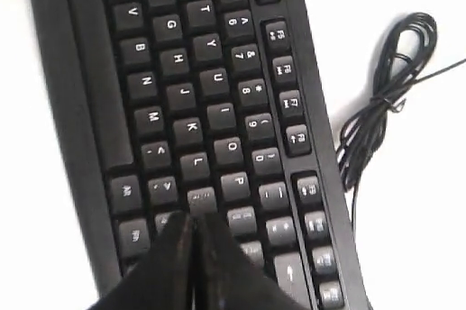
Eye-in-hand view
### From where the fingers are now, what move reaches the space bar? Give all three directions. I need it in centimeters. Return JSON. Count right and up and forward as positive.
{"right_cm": -5.1, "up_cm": 4.5, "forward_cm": 13.8}

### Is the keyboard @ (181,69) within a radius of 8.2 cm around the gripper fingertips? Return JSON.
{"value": false}

